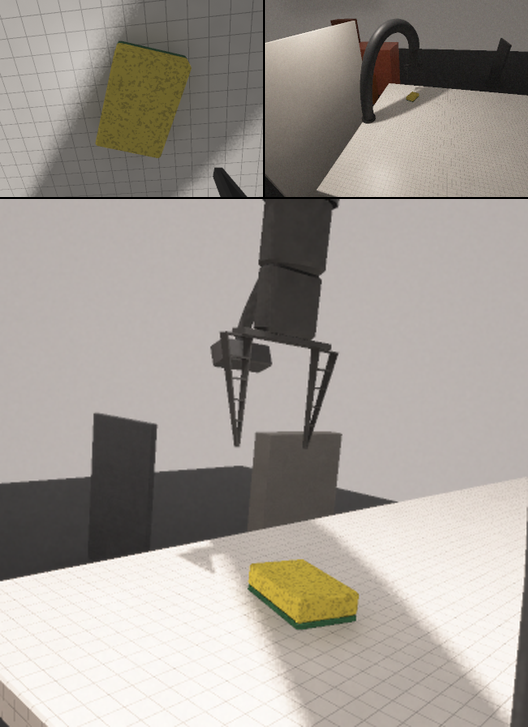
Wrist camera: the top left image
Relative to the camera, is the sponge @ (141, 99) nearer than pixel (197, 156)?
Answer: Yes
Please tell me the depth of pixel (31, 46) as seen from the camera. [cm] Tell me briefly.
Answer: Pixel (31, 46) lies at roughly 22.7 cm from the camera.
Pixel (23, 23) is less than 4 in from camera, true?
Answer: No
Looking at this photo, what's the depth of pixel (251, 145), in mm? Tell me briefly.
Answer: From the lens, pixel (251, 145) is about 270 mm away.
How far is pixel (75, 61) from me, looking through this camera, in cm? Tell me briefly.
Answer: The distance from the camera to pixel (75, 61) is 23.2 cm.
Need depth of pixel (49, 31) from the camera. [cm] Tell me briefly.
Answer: Pixel (49, 31) has a depth from the camera of 22.0 cm.
